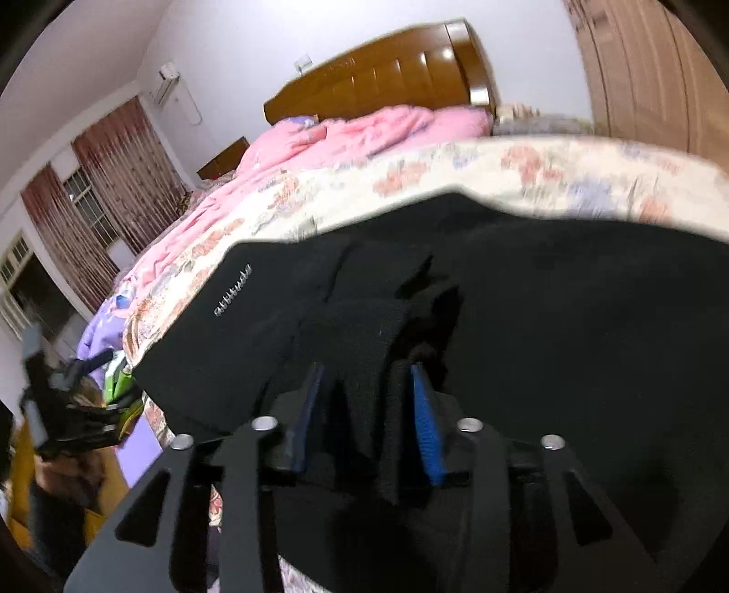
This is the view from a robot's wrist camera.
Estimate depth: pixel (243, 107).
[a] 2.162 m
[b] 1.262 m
a
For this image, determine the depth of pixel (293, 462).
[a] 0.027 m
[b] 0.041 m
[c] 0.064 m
c
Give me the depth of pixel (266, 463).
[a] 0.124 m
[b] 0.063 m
b
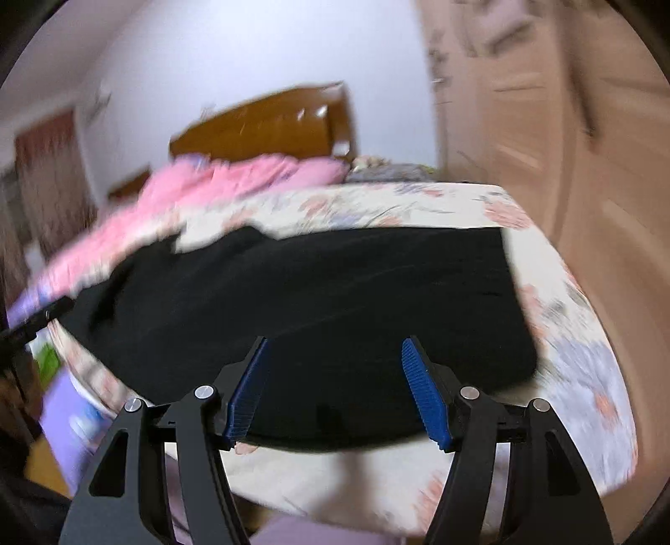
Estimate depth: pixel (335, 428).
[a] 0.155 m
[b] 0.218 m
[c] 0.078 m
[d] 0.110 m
a
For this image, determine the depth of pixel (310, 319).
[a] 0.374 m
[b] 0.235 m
b
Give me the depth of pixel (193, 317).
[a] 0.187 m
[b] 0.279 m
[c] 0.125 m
b
